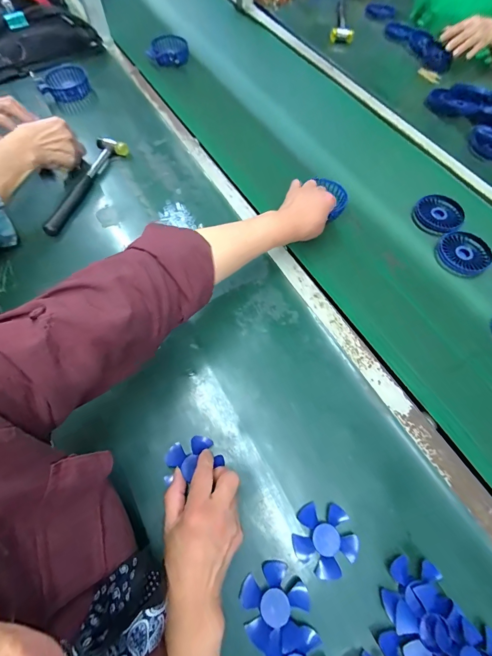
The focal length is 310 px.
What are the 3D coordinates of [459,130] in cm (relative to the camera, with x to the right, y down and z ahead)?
(47.5, -44.0, 68.4)

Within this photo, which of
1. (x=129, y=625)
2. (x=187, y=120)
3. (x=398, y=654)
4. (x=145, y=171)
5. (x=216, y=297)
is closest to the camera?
(x=129, y=625)

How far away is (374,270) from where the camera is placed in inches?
21.88

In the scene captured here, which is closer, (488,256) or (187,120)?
(488,256)

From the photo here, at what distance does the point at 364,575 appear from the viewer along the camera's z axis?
347 mm

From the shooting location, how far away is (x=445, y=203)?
1.899ft

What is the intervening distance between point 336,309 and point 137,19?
4.072 feet

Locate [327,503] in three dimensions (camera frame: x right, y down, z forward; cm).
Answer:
(9.9, 21.4, 37.4)

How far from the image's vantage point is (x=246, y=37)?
0.844 metres

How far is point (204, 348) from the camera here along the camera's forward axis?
0.452 m

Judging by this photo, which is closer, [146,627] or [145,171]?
[146,627]

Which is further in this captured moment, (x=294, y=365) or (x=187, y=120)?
(x=187, y=120)

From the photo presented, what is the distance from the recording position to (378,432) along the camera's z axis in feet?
1.292

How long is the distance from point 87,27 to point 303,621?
1.193 m

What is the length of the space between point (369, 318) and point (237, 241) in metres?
0.277

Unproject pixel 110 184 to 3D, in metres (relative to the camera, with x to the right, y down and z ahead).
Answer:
(-0.265, -0.282, 0.603)

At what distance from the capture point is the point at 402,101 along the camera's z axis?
761 millimetres

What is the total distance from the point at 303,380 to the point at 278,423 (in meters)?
0.070

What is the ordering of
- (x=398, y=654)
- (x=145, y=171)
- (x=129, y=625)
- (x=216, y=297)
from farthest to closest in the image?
(x=145, y=171) → (x=216, y=297) → (x=398, y=654) → (x=129, y=625)

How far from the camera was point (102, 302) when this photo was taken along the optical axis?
0.864ft

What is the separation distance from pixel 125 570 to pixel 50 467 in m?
0.124

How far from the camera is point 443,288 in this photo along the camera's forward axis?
529mm
